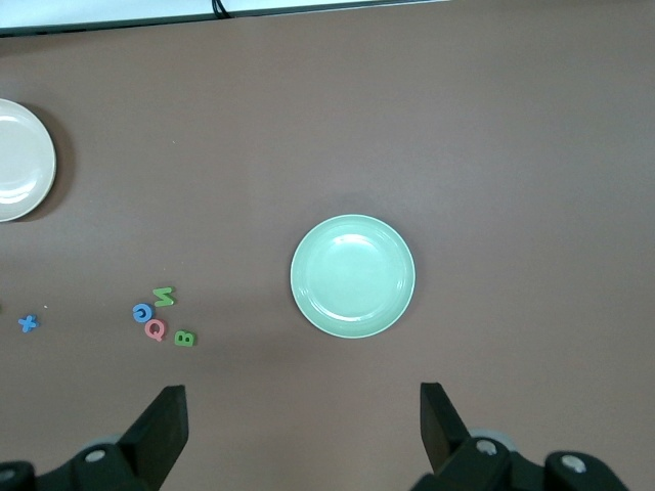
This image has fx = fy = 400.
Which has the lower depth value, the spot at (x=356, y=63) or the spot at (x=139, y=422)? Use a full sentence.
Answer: Between the spot at (x=356, y=63) and the spot at (x=139, y=422), the one more in the foreground is the spot at (x=139, y=422).
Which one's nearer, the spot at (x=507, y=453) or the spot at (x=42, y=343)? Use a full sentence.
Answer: Of the spot at (x=507, y=453) and the spot at (x=42, y=343), nearest the camera position is the spot at (x=507, y=453).
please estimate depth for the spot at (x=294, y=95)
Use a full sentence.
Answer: Relative to the camera, the spot at (x=294, y=95) sits at a depth of 644 millimetres.
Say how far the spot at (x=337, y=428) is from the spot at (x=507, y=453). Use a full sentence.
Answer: In the real scene, the spot at (x=337, y=428) and the spot at (x=507, y=453) are separated by 615 millimetres, point to point.
